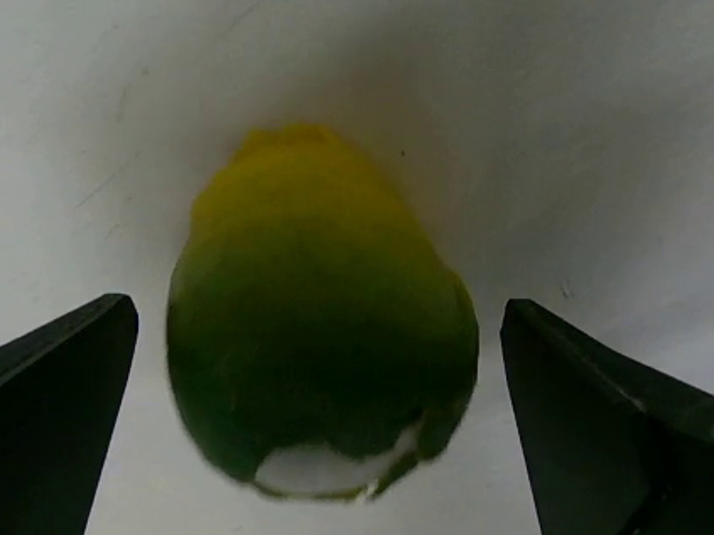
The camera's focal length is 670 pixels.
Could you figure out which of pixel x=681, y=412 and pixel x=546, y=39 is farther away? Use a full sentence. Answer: Between pixel x=681, y=412 and pixel x=546, y=39, the one lying at greater depth is pixel x=546, y=39.
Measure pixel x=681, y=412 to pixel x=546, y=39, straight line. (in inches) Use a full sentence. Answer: The distance from pixel x=681, y=412 to pixel x=546, y=39 is 2.8 inches.
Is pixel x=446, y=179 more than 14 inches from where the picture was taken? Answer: nope
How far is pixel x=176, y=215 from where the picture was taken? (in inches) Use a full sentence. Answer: The distance from the camera to pixel x=176, y=215 comes out to 6.1 inches.
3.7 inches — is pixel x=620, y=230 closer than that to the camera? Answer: nope
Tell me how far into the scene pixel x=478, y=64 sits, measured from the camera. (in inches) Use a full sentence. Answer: Pixel x=478, y=64 lies at roughly 4.9 inches from the camera.
